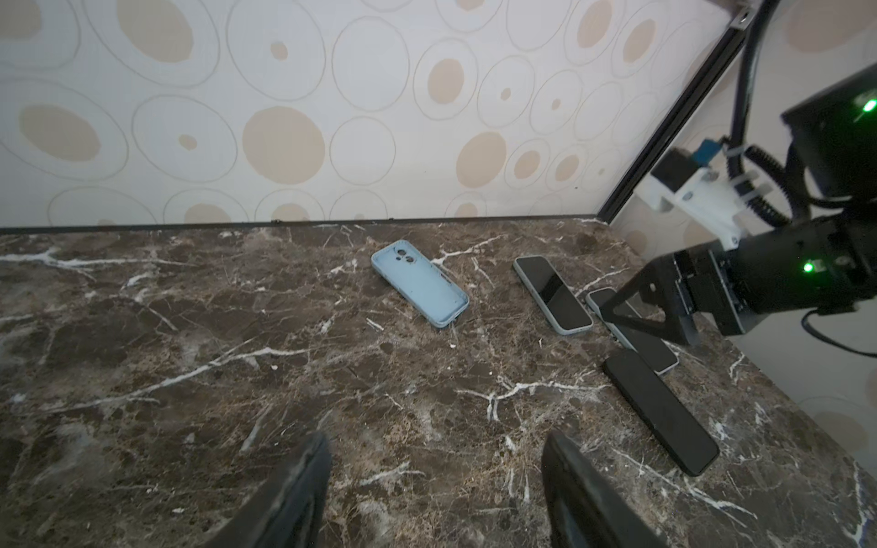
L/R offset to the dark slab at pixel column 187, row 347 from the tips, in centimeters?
Just about 25.0 cm to the left.
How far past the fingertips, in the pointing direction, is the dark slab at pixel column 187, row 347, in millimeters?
Around 191 mm forward.
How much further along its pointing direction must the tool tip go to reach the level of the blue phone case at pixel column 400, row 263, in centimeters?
Around 36.6 cm forward.
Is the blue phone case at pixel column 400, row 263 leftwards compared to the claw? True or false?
true
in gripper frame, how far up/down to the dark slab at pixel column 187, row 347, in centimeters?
The up/down move of the end effector in its own frame that lines it up with the dark slab at pixel column 187, row 347 is 11.5 cm down.
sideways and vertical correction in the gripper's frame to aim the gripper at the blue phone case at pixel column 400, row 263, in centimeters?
It's 4.7 cm to the left and 11.0 cm down.
